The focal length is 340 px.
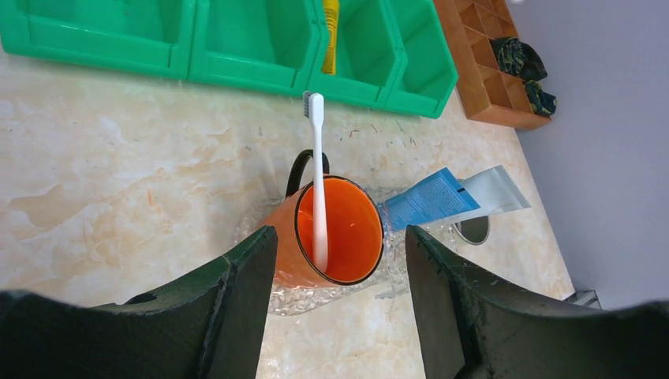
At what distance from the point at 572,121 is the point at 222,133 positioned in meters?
0.735

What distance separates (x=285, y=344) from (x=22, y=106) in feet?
0.926

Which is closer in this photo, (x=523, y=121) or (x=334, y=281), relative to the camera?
(x=334, y=281)

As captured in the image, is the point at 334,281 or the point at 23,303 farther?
the point at 334,281

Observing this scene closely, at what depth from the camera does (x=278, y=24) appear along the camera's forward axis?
1.331 feet

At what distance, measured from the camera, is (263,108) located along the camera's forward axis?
37.6cm

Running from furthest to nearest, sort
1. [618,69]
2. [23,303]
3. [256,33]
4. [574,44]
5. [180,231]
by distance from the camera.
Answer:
[574,44]
[618,69]
[256,33]
[180,231]
[23,303]

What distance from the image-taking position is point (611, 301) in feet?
2.243

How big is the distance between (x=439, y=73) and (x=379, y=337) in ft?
1.255

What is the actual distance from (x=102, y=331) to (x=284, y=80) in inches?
13.53

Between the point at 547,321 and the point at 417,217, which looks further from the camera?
the point at 417,217

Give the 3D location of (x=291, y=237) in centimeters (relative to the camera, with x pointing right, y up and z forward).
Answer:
(-3.6, -3.5, 25.2)

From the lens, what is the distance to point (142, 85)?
308 mm

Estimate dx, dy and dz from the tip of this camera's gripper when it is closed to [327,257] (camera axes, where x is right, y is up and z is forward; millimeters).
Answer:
(-12, -45, 172)

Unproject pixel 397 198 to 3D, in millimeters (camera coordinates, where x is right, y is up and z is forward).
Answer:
(51, -8, 306)

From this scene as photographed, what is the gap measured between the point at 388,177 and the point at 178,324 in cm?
41.0

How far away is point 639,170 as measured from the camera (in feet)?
2.110

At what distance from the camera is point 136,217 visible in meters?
0.272

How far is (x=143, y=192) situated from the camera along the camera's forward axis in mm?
281

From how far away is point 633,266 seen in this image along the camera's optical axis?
0.655 meters

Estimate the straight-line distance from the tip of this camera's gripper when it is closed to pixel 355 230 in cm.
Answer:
16.7

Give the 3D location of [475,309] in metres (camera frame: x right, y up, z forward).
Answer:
(0.029, -0.026, 0.073)

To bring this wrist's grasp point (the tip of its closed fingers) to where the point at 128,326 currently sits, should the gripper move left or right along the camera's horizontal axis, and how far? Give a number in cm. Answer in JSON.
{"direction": "left", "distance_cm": 2.9}

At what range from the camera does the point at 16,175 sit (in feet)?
0.780

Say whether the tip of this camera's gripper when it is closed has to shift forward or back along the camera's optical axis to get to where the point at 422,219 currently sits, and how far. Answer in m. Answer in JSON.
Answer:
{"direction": "forward", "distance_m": 0.154}

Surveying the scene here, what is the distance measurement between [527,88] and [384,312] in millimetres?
595

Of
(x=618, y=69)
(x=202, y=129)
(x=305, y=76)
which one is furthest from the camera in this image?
(x=618, y=69)
